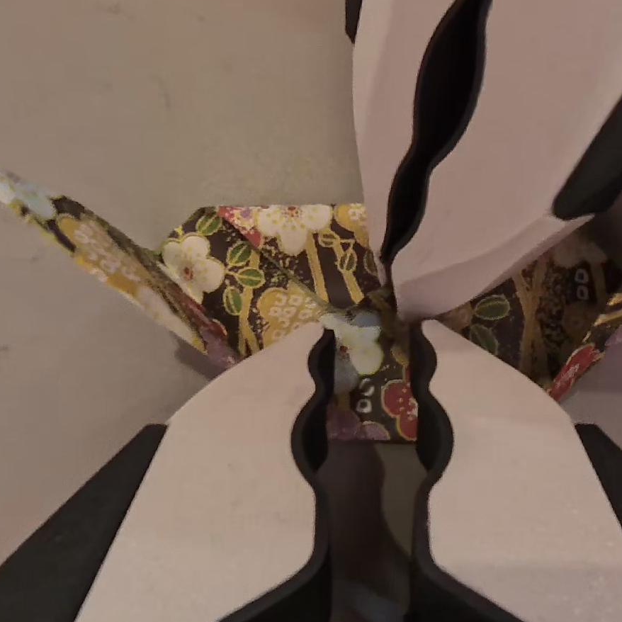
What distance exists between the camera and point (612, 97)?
0.077 metres

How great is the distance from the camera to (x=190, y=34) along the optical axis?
0.173m

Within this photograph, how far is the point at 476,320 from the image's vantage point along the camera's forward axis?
0.143 m

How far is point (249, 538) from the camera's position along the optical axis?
7.3 cm

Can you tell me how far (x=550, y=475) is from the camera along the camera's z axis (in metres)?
0.078

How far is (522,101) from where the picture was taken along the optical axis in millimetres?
89

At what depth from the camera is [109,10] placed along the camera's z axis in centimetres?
17.8

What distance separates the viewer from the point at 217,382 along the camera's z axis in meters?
0.105

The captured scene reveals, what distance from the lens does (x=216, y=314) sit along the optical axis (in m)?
0.153
